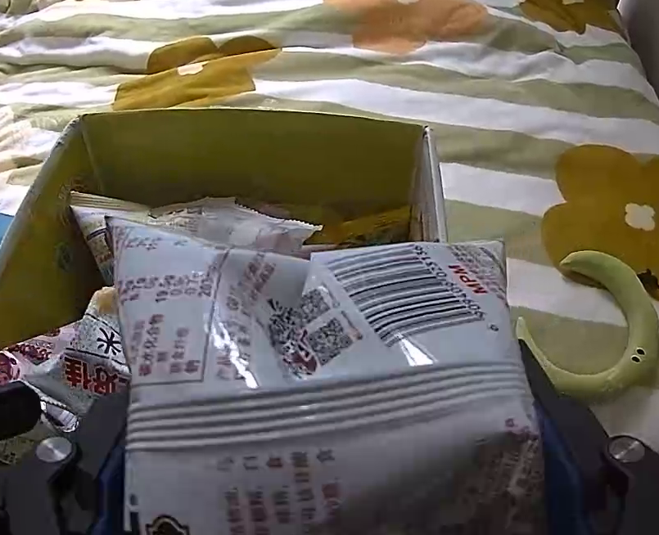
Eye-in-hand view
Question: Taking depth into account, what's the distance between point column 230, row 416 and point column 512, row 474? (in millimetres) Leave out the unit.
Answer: 51

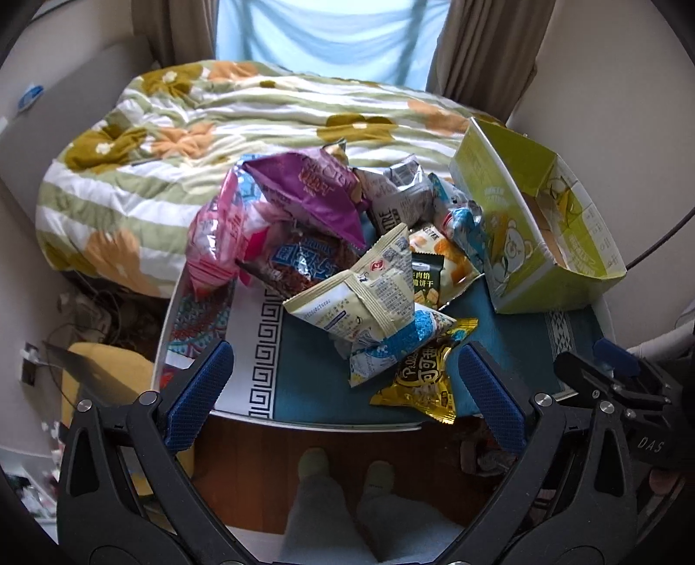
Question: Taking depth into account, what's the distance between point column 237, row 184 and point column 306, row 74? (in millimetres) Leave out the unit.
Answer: 1146

